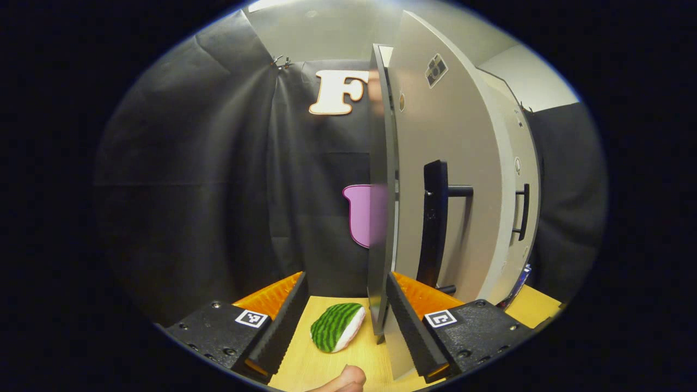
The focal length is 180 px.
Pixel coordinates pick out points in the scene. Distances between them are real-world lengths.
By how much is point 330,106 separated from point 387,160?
1.582ft

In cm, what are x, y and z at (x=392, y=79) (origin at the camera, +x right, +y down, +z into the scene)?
(9.8, -29.5, 28.6)

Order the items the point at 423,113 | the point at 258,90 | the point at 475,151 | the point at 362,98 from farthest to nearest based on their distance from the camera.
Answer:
the point at 362,98
the point at 258,90
the point at 423,113
the point at 475,151

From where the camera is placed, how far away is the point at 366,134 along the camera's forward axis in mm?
634

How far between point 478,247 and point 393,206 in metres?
0.211

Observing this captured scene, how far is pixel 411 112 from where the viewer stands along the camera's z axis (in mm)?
224

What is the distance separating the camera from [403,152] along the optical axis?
0.932 feet

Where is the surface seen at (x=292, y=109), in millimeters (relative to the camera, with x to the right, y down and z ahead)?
(-231, -427, 614)

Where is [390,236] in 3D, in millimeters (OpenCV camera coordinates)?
(78, 78, 308)

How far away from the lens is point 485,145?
0.285 feet

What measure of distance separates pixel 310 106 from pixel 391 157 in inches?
20.50

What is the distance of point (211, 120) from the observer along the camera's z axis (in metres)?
0.264

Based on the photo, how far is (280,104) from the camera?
0.605m

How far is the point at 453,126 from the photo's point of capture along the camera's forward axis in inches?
4.92

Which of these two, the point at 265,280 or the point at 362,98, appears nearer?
the point at 265,280

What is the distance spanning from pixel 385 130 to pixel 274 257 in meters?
0.589

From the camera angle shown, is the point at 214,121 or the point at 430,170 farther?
the point at 214,121

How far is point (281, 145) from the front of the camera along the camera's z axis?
0.617 m

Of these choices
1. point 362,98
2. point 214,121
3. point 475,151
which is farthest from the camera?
point 362,98

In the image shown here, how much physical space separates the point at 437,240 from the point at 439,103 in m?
0.155

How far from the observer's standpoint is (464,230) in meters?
0.117

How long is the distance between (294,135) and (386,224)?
1.771 feet

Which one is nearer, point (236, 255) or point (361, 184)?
point (236, 255)
